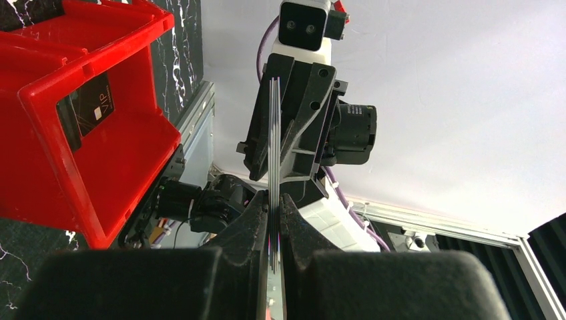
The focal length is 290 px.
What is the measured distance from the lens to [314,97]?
0.236m

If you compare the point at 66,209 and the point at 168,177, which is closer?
the point at 66,209

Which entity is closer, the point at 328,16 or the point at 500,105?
the point at 328,16

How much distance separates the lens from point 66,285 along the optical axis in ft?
0.101

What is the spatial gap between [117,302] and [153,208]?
0.439m

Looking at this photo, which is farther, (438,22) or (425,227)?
(425,227)

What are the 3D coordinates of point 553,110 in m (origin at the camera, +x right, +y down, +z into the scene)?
(0.514, -0.098, 0.531)

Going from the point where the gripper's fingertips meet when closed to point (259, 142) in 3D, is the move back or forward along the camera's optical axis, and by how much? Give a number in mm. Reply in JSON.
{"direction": "forward", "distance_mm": 66}

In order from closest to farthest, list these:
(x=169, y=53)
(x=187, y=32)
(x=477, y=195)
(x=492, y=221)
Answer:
(x=169, y=53) → (x=187, y=32) → (x=477, y=195) → (x=492, y=221)

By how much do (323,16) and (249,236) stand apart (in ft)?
0.744

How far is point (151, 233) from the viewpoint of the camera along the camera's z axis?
1.467 feet

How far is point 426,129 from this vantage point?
0.608 meters

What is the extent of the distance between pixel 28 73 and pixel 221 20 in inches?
17.17

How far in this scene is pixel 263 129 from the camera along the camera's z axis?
214mm

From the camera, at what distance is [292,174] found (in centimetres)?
24.5

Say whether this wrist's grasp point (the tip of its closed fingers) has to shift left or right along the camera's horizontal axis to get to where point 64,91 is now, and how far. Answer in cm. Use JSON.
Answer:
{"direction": "left", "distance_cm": 9.5}

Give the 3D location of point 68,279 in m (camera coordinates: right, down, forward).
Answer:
(-0.023, 0.013, 0.031)

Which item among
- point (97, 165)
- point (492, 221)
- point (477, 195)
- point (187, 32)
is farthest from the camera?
point (492, 221)

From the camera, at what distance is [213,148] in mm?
764

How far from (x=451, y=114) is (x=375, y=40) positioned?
22.5cm

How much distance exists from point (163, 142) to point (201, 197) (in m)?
0.176

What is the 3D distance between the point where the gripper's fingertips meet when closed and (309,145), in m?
0.106

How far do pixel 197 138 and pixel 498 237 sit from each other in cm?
88.2

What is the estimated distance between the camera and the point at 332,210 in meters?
0.383

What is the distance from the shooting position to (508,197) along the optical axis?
2.363 feet

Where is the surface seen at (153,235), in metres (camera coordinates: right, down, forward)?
(-0.202, 0.118, 0.466)

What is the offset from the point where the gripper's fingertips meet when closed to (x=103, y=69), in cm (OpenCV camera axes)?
(-9.1, -6.8, 0.4)
